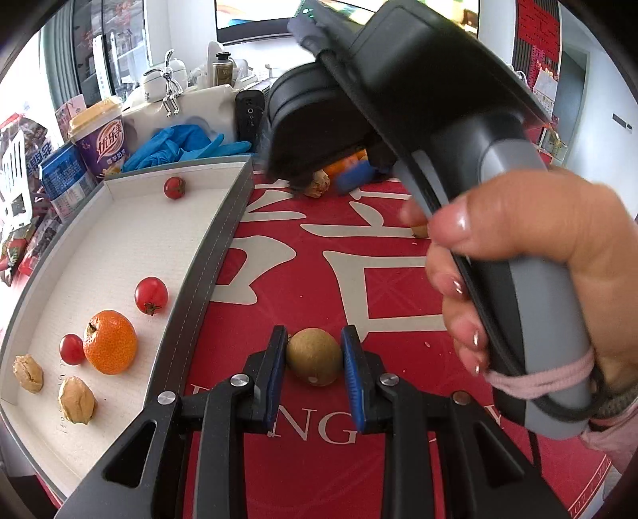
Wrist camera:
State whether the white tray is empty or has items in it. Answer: Has items in it
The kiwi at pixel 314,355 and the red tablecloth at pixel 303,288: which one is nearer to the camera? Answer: the kiwi
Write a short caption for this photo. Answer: Gripper sorting small foods on a red table
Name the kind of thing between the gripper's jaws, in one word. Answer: Fruit
